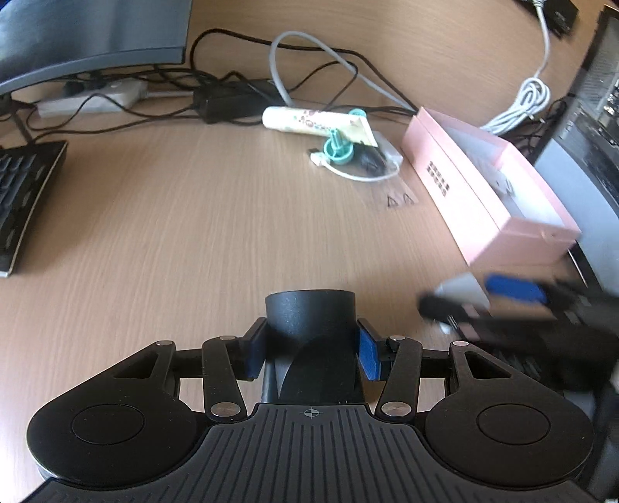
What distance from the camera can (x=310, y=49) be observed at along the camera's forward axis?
315 millimetres

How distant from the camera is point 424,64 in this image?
1.113ft

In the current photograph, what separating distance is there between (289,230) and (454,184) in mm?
178

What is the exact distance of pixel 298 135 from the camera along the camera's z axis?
32.2 centimetres

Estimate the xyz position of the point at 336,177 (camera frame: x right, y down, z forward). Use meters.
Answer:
(0.026, -0.079, 0.285)

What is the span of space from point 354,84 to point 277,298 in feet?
1.197

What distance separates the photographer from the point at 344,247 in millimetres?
229

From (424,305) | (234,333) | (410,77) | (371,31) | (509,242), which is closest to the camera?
(234,333)

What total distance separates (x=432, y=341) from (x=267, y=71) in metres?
0.382

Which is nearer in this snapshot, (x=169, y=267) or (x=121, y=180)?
(x=169, y=267)

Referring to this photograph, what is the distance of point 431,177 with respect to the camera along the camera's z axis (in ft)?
0.997

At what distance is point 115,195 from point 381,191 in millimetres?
253

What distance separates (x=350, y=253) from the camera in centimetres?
22.6

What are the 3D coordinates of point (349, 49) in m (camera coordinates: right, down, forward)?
(0.055, -0.285, 0.325)

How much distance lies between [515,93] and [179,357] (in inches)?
22.99

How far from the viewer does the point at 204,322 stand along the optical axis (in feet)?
0.547

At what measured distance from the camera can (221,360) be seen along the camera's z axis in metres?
0.083

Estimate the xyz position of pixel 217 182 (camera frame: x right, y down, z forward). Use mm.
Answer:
(-82, -65, 242)

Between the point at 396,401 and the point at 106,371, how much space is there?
81 mm

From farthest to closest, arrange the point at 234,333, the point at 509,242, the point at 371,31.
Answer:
the point at 371,31 → the point at 509,242 → the point at 234,333

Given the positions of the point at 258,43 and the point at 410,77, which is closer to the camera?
the point at 258,43

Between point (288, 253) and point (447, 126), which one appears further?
point (447, 126)

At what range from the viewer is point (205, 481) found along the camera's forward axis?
3.8 cm
